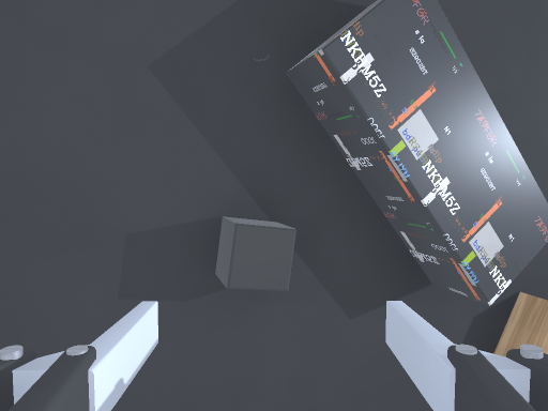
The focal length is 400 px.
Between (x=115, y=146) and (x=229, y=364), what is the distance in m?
0.130

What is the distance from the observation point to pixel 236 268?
0.611ft

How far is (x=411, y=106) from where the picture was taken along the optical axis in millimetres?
192

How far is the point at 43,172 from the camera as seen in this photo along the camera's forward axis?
185 mm

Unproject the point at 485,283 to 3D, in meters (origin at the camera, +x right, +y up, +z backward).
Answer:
(0.113, -0.042, -0.216)

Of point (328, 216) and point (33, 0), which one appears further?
point (328, 216)

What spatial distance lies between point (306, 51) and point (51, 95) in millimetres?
130

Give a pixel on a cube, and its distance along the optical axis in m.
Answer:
(255, 255), 0.189 m

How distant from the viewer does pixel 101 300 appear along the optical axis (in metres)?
0.197

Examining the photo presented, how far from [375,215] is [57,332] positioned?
18.1 cm

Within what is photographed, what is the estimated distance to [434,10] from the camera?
192 millimetres

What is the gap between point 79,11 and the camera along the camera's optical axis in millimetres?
185

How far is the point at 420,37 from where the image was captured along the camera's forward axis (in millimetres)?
191

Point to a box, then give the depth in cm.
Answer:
[428,145], 19.7 cm

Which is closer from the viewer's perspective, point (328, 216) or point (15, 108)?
point (15, 108)

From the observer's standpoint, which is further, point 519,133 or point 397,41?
point 519,133

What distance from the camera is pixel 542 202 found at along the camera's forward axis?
0.225 m

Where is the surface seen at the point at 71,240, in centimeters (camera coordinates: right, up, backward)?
(-9.6, -1.6, -19.1)
